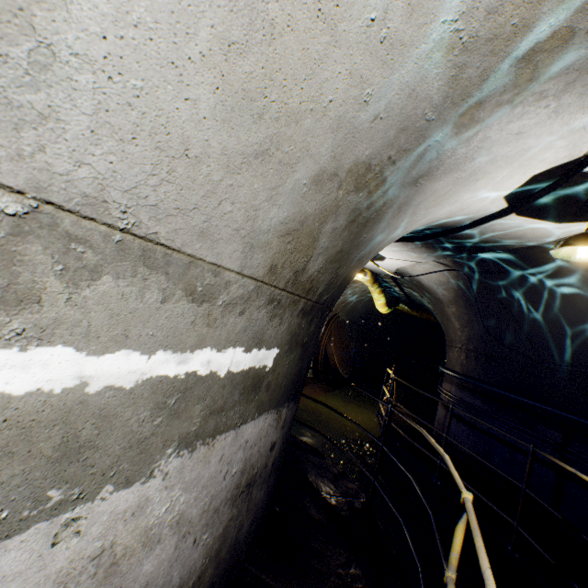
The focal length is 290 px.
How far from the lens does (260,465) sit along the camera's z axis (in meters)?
2.31

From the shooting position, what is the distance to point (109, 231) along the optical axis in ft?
2.82

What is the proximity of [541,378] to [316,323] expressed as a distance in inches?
189

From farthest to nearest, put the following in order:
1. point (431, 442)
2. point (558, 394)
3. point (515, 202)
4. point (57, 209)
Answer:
1. point (558, 394)
2. point (515, 202)
3. point (431, 442)
4. point (57, 209)

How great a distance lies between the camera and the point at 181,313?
119 centimetres

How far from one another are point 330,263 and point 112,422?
1594 mm

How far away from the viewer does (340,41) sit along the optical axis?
99 cm

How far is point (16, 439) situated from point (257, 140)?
1.19 meters

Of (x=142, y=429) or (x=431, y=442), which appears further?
(x=431, y=442)

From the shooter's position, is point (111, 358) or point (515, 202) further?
point (515, 202)

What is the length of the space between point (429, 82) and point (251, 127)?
91 centimetres

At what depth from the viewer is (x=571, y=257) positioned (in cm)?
278

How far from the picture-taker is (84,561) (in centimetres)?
111

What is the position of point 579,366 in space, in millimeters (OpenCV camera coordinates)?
(4302, 1088, 4434)

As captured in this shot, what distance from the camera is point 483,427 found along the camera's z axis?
5.75 meters

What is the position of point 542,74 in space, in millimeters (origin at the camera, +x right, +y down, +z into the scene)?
(1289, -1137, 1525)

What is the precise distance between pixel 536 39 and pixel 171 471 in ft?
8.52

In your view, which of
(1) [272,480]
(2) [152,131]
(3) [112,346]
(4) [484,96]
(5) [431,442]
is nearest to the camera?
(2) [152,131]

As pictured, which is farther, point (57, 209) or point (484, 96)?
point (484, 96)

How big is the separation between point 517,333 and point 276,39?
6.23m

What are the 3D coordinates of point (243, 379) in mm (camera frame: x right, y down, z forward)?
(-305, 513, 1756)

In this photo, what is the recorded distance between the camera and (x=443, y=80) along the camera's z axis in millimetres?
1354

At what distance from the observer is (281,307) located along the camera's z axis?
6.16ft
